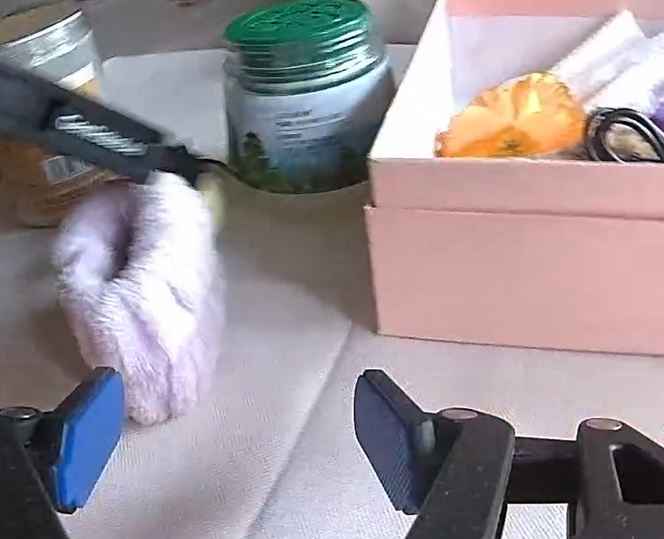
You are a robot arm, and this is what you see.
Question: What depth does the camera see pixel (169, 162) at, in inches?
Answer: 8.3 inches

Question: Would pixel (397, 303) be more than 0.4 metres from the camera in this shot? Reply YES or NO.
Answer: NO

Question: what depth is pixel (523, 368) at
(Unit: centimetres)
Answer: 20.7 centimetres

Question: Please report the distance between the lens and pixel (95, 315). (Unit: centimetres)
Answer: 18.2 centimetres

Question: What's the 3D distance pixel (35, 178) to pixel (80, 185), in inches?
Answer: 0.9 inches

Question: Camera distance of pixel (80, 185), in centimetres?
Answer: 31.1 centimetres

